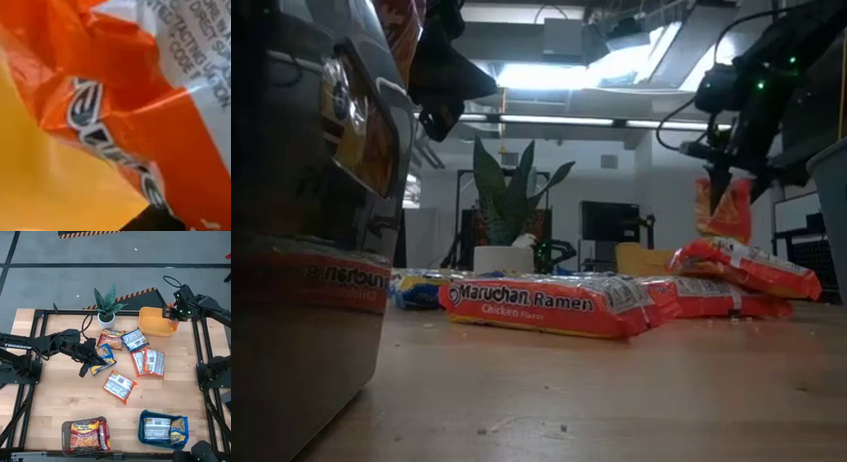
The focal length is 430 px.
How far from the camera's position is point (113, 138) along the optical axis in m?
0.065

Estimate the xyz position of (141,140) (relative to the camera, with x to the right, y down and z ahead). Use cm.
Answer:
(0.4, 0.3, 6.2)

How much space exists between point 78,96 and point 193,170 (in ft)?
0.070

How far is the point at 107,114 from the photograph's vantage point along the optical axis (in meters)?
0.064

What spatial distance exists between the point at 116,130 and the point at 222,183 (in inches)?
0.67

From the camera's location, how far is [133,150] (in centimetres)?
6.4

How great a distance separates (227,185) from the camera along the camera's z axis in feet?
0.192

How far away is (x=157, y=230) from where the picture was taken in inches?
2.80

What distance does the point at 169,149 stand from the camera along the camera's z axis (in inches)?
2.38

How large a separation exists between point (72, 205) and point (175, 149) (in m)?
0.205

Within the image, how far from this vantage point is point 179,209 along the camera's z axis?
0.063 meters

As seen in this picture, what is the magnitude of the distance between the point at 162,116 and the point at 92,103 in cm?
1.2

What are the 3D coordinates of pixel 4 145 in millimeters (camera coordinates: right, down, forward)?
(-58, 16, 257)

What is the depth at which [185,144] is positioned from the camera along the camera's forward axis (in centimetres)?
5.9

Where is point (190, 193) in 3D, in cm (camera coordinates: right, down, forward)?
(1.1, 1.1, 6.1)

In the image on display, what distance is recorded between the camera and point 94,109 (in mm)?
66
